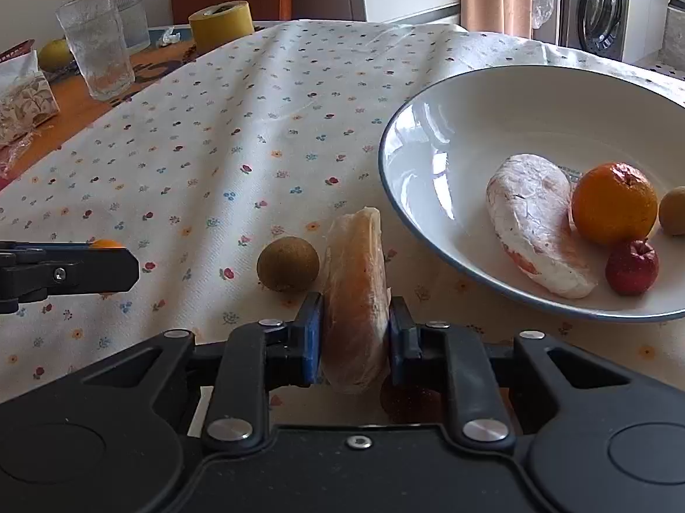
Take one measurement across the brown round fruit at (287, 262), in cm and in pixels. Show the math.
Actual size ≈ 2.5 cm
Edges: (287, 236), (287, 291)
Apparent size = 291 - 236 = 55 px
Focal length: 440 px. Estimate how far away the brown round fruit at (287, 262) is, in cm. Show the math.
Depth = focal length × actual size / apparent size = 440 × 2.5 / 55 = 20.0 cm
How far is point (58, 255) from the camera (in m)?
0.13
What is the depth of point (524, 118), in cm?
26.4
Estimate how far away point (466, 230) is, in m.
0.20
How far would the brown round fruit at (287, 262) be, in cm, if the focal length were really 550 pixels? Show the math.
Depth = focal length × actual size / apparent size = 550 × 2.5 / 55 = 25.0 cm
